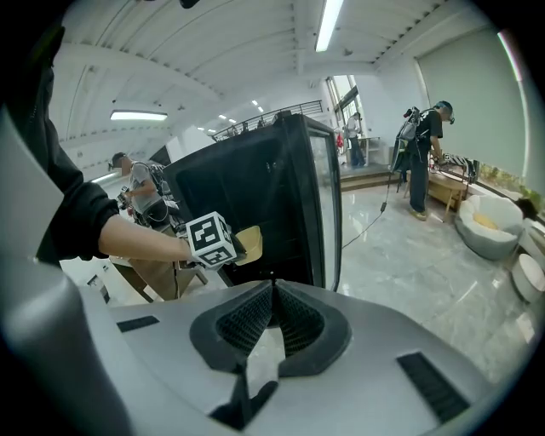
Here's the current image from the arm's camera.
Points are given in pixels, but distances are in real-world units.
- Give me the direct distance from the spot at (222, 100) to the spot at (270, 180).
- About 3.84 meters
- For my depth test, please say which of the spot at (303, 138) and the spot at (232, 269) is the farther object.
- The spot at (232, 269)
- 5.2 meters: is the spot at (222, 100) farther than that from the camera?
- No
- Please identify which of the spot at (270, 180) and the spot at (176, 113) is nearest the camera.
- The spot at (270, 180)
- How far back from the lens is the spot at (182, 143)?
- About 3.12 meters
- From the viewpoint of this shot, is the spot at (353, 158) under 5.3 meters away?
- Yes
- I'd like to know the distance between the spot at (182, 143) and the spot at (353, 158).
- About 5.09 meters
